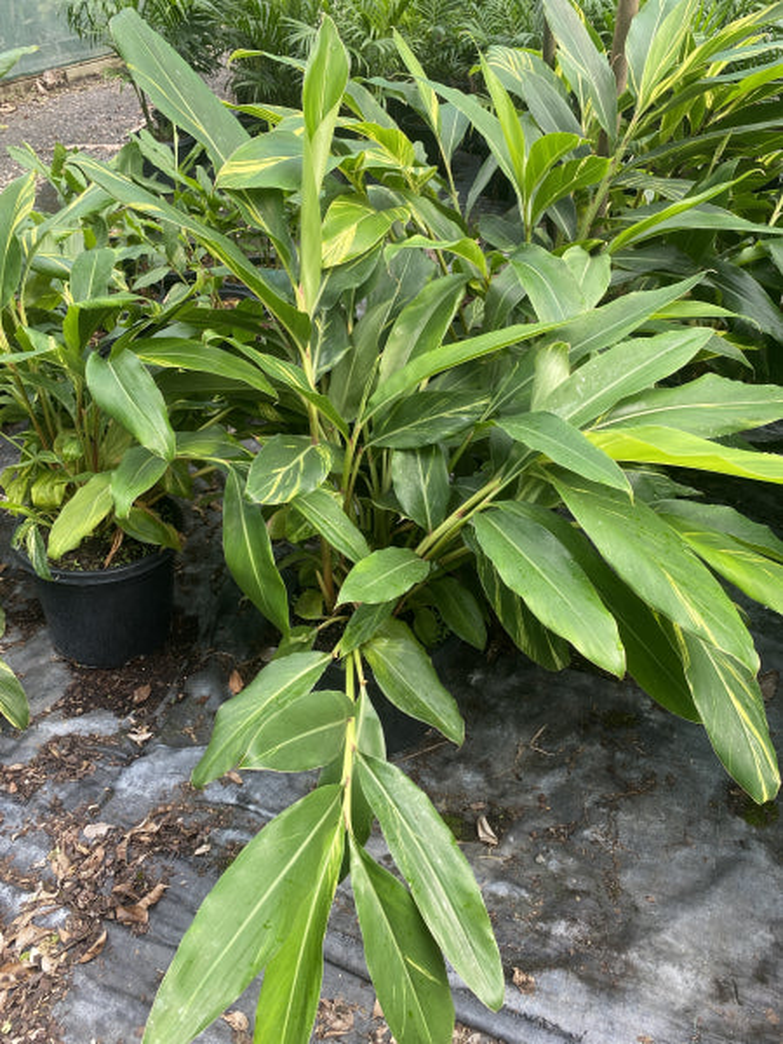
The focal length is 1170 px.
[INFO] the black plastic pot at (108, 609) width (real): 23cm
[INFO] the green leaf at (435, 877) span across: 7cm
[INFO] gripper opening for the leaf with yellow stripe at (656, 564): 8cm
